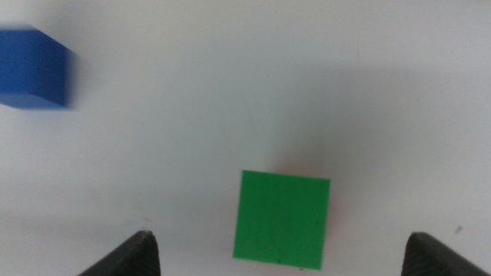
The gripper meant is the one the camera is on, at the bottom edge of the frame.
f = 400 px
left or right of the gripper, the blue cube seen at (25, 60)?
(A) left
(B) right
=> A
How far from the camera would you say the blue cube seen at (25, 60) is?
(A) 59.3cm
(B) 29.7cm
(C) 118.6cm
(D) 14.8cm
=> B
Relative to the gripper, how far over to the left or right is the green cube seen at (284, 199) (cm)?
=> 0.8cm to the right
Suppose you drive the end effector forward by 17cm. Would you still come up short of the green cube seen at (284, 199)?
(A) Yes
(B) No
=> B
